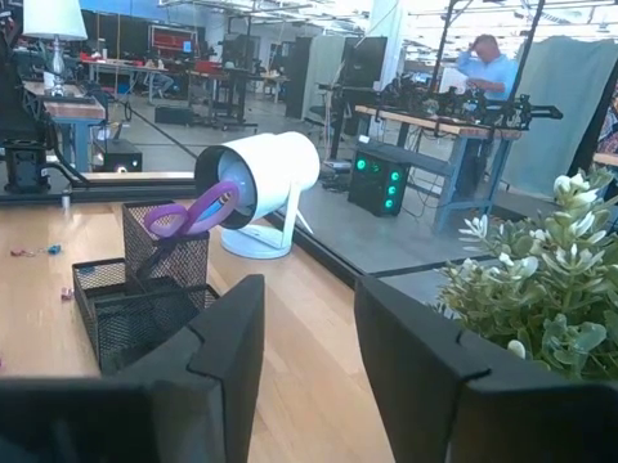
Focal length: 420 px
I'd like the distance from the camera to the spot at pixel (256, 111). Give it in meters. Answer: Close to 4.478 m.
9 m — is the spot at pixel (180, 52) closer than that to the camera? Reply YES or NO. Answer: YES
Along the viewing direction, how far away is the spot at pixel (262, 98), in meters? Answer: Depth: 4.459 m.
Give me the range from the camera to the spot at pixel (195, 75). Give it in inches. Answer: Approximately 170.2 in.
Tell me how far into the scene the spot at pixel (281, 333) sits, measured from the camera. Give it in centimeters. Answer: The camera is 42.0 cm from the spot at pixel (281, 333).
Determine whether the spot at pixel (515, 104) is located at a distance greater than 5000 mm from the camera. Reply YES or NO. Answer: NO
